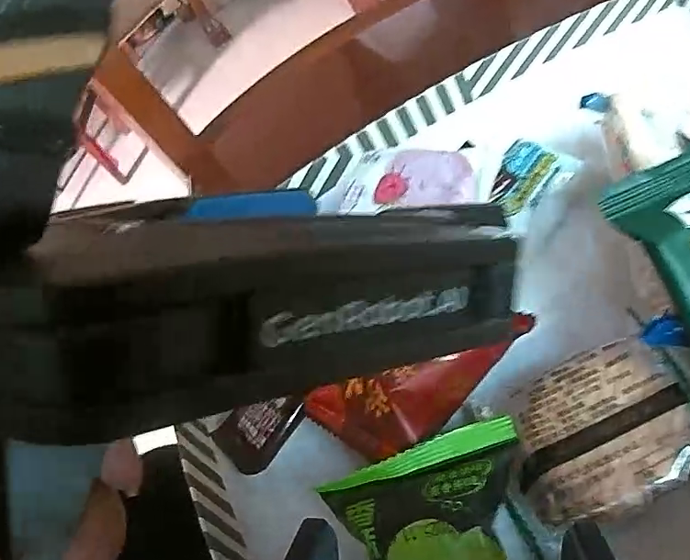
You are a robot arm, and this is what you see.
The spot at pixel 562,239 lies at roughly 8.2 inches from the camera.
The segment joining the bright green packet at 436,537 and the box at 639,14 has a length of 11.2 inches.
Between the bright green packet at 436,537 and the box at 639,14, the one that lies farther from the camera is the box.
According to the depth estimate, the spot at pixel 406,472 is 5.9 inches from the camera.
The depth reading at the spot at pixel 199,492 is 6.8 inches.
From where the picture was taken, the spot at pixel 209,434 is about 8.1 inches away.
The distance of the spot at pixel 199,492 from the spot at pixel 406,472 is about 2.8 inches.
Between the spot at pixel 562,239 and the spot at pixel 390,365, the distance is 5.9 inches.
